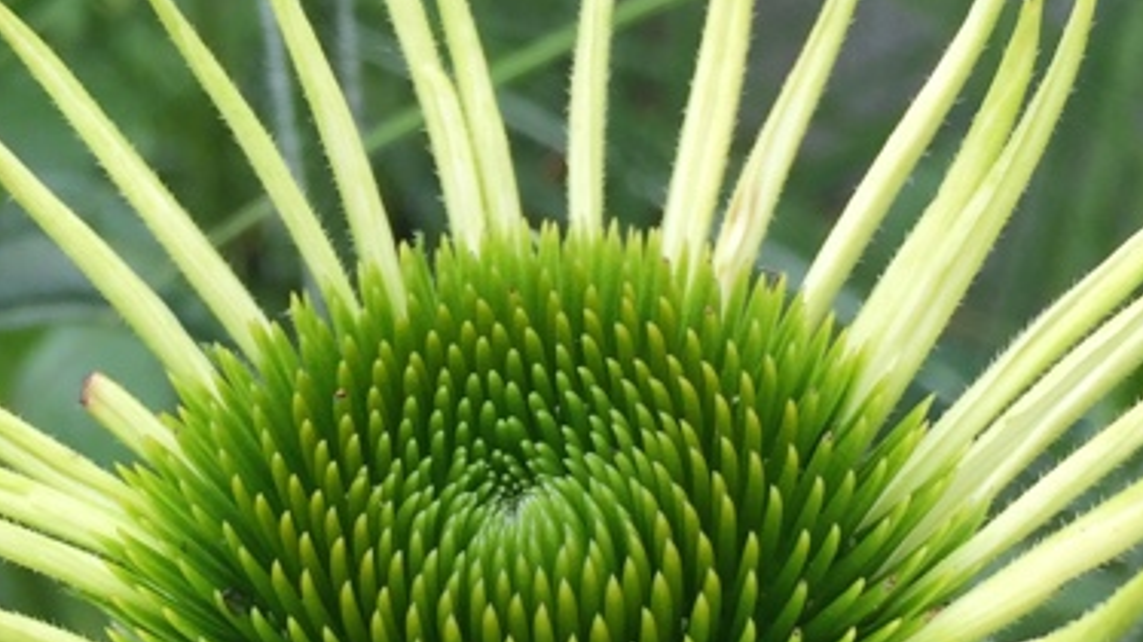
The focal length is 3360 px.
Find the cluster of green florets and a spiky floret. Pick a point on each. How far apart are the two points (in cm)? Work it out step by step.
Cluster of green florets: pixel (527, 573), depth ~ 13.3 cm
Spiky floret: pixel (560, 512), depth ~ 13.5 cm
Difference in the image plane ~ 0.3 cm
Depth difference = 13.5 - 13.3 = 0.2 cm
Total distance = sqrt(difference in the image plane**2 + depth difference**2) = sqrt(0.3**2 + 0.2**2) = 0.4 cm
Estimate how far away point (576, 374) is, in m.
0.140
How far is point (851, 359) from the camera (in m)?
0.139
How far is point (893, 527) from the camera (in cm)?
13.6
